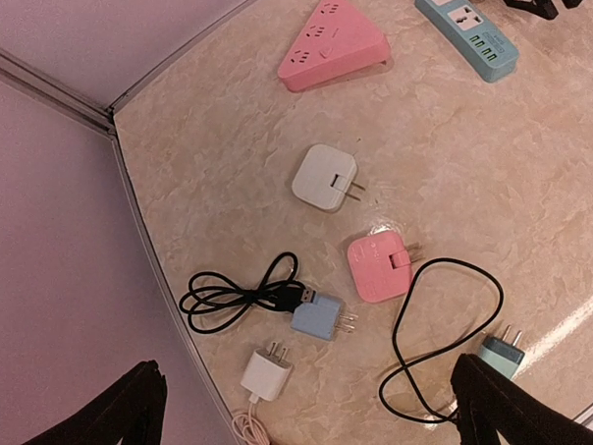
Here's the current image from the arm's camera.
Input: which way does the pink charger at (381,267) move in the image to get to the white plug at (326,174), up or down?
Output: up
Input: is the gripper right of the white plug? Yes or no?
Output: no
Input: So in this frame, is the pink charger off to the left or the right of the gripper?
Output: right
